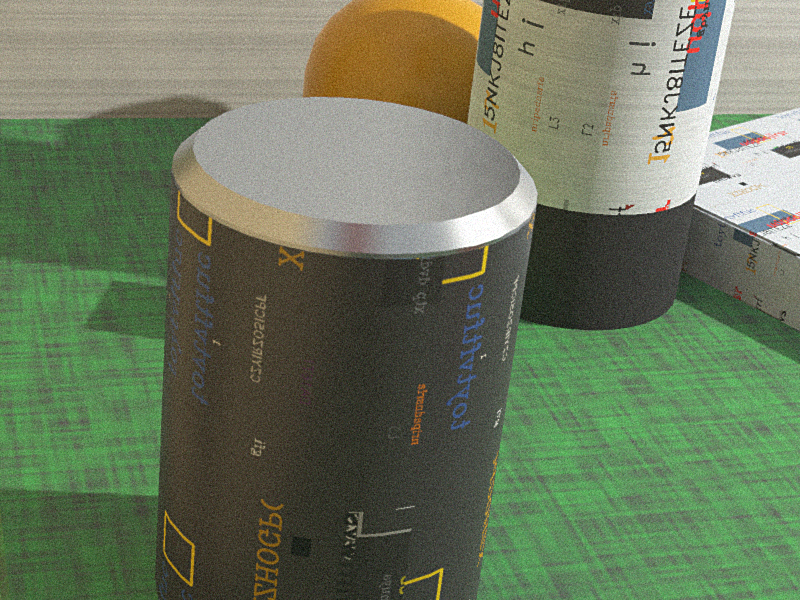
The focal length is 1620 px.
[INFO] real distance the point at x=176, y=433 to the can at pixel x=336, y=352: 0.049 meters
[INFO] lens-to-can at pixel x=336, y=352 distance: 0.304 meters
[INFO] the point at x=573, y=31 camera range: 0.466 meters
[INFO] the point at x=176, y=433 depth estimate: 0.334 meters
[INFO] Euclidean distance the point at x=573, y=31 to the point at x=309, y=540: 0.201 meters
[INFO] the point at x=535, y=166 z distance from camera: 0.487 meters
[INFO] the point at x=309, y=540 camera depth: 0.324 meters
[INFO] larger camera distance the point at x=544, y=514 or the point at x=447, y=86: the point at x=447, y=86
